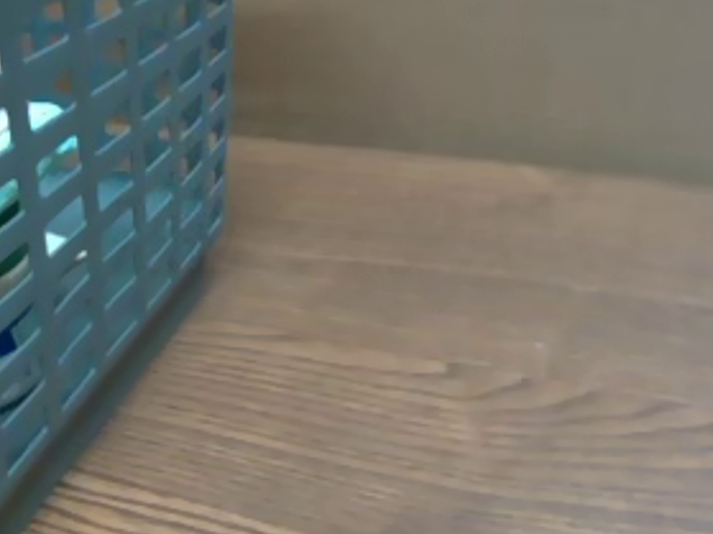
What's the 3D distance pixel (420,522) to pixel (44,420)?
Roughly 6.1 inches.
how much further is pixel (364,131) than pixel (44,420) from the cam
Roughly 15.1 inches.
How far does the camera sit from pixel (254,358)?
Roughly 17.2 inches.
